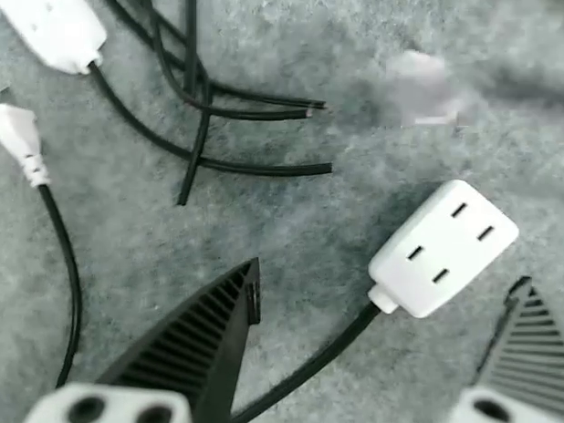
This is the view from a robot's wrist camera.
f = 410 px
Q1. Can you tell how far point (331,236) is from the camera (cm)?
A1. Its depth is about 17.3 centimeters.

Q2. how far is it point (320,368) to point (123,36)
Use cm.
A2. About 17.5 centimeters, straight-line.

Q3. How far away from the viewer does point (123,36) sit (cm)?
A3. 19.5 centimeters.

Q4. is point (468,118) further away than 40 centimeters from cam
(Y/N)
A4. N

